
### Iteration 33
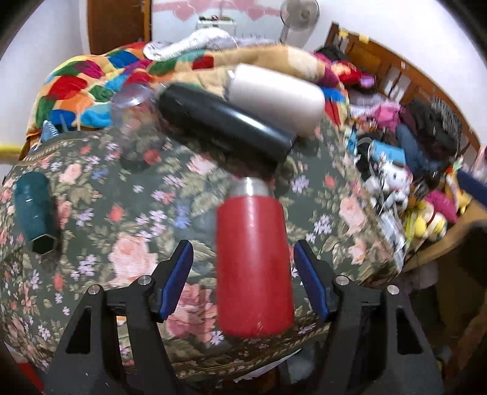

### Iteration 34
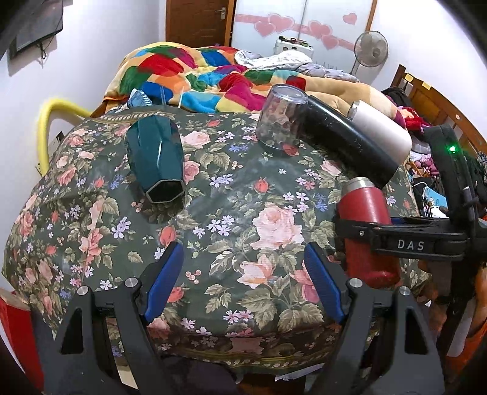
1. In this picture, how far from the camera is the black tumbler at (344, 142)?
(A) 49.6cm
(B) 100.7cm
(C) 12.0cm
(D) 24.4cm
(D)
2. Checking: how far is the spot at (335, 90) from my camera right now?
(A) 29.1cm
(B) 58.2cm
(B)
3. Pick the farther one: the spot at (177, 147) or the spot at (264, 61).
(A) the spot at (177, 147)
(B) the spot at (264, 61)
(B)
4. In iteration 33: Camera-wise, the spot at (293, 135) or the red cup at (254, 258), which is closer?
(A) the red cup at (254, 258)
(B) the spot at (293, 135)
(A)
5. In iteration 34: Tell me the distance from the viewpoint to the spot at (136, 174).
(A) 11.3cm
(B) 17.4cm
(B)
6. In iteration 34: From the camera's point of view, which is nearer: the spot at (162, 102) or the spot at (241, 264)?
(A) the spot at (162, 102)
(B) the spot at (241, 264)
(B)
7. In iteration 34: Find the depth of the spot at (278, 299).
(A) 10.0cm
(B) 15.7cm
(B)
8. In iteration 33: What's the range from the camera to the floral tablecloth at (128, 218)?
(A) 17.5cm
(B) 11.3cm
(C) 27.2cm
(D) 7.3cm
(A)
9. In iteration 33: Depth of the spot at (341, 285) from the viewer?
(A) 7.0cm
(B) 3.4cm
(A)
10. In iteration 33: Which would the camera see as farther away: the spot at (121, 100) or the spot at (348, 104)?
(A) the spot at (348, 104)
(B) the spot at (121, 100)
(A)
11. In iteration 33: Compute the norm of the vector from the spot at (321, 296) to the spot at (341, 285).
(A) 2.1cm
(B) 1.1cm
(B)
